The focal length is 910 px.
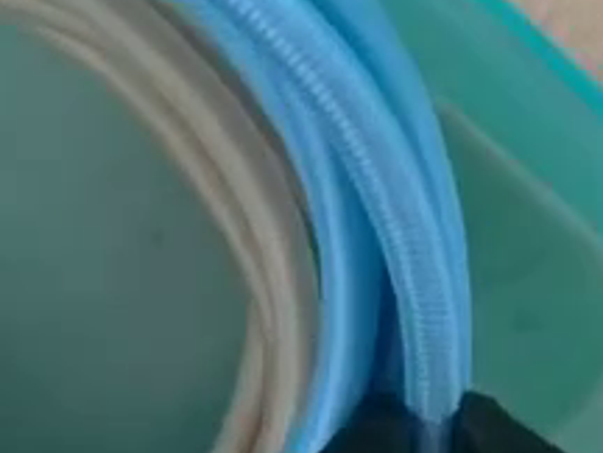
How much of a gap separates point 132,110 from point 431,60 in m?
0.041

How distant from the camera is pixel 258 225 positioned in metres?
0.117

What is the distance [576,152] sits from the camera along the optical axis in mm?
129

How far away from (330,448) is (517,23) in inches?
2.63

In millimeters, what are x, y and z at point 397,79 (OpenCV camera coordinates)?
(11, -16, 100)

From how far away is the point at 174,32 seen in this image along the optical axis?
4.43 inches

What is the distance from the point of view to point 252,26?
3.69 inches

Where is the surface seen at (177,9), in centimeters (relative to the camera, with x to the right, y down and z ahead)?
(-1.5, -2.6, 10.9)

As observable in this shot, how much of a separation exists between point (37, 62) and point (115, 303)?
36 millimetres

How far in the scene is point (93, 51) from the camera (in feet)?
0.390

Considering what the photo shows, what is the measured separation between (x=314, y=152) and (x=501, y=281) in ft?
0.148

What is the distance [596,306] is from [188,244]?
6.2 cm

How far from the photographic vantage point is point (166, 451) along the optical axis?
5.48 inches

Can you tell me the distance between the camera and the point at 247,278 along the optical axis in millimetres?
125

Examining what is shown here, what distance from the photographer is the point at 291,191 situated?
0.116 metres

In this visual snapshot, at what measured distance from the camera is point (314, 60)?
94 mm

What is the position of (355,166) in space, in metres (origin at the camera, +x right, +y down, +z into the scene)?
(0.006, -0.006, 0.098)
